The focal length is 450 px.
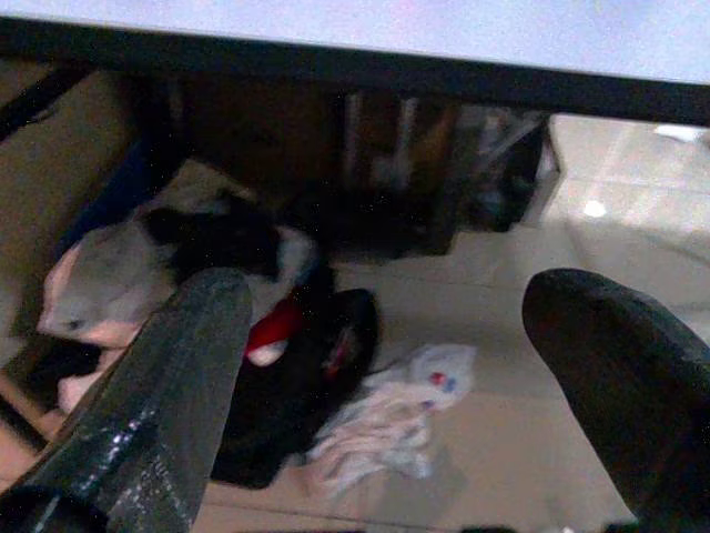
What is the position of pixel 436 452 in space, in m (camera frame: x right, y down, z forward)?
(0.145, 0.338, 0.795)

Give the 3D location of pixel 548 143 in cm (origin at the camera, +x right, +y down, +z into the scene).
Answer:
(49.7, -30.1, 114.6)

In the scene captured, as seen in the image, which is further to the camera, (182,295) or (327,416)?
(327,416)

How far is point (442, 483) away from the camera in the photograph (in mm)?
751

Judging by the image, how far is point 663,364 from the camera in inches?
2.61

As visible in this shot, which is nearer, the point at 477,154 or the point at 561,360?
the point at 561,360

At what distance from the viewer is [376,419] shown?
78.4 cm

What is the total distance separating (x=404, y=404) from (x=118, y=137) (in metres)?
0.79

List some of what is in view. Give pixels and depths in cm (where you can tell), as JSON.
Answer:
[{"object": "table", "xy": [332, 34]}, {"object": "white rag", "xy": [388, 415], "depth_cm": 79.5}]

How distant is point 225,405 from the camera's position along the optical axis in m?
0.08

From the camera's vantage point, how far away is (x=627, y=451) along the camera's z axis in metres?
0.07

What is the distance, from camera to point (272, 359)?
2.328ft

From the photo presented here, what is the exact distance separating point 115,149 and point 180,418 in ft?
3.33

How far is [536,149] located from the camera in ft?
3.62

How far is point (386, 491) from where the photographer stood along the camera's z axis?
73.5 centimetres

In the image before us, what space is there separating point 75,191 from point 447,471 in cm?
84.3

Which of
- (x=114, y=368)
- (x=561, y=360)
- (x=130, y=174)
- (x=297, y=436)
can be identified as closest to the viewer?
(x=114, y=368)

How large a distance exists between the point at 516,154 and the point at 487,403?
0.63 metres
